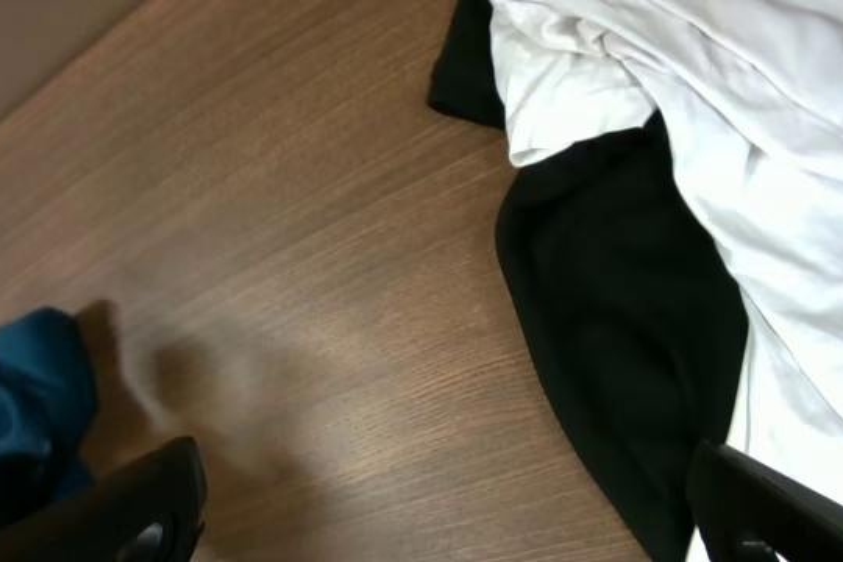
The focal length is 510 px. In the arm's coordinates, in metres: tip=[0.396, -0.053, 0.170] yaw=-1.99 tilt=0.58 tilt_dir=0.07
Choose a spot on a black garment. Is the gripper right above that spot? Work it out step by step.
Black garment: at (620, 281)
Spot straight below the gripper: (552, 379)
Gap right in the picture ≈ 0.031 m
Gap up in the picture ≈ 0.047 m
Picture right, in the arm's axes = (cos(yaw), sin(yaw)) = (cos(-1.99), sin(-1.99)) = (-0.407, -0.913)
Picture up, in the arm's axes = (-sin(yaw), cos(yaw)) = (0.913, -0.407)
Move = gap right * picture right + gap up * picture up = 0.031 * (-0.407, -0.913) + 0.047 * (0.913, -0.407) = (0.030, -0.047) m
Target = tip + move = (0.396, -0.053) + (0.030, -0.047) = (0.426, -0.100) m
Distance to move = sqrt(0.030^2 + (-0.047)^2) = 0.056 m
Lined up (within 0.02 m)? 0.056 >= 0.02, so no
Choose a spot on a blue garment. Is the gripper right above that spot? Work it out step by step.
Blue garment: at (27, 375)
Spot straight below the gripper: (552, 379)
Gap right in the picture ≈ -0.335 m
Gap up in the picture ≈ -0.012 m
Picture right, in the arm's axes = (cos(yaw), sin(yaw)) = (cos(-1.99), sin(-1.99)) = (-0.407, -0.913)
Picture up, in the arm's axes = (-sin(yaw), cos(yaw)) = (0.913, -0.407)
Move = gap right * picture right + gap up * picture up = -0.335 * (-0.407, -0.913) + (-0.012) * (0.913, -0.407) = (0.125, 0.311) m
Target = tip + move = (0.396, -0.053) + (0.125, 0.311) = (0.521, 0.258) m
Distance to move = sqrt(0.125^2 + 0.311^2) = 0.335 m
Lined up (within 0.02 m)? 0.335 >= 0.02, so no
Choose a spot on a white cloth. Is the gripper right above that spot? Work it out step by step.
White cloth: at (803, 88)
Spot straight below the gripper: (552, 379)
Gap right in the picture ≈ 0.108 m
Gap up in the picture ≈ 0.128 m
Picture right, in the arm's axes = (cos(yaw), sin(yaw)) = (cos(-1.99), sin(-1.99)) = (-0.407, -0.913)
Picture up, in the arm's axes = (-sin(yaw), cos(yaw)) = (0.913, -0.407)
Move = gap right * picture right + gap up * picture up = 0.108 * (-0.407, -0.913) + 0.128 * (0.913, -0.407) = (0.073, -0.151) m
Target = tip + move = (0.396, -0.053) + (0.073, -0.151) = (0.469, -0.204) m
Distance to move = sqrt(0.073^2 + (-0.151)^2) = 0.168 m
Lined up (within 0.02 m)? 0.168 >= 0.02, so no
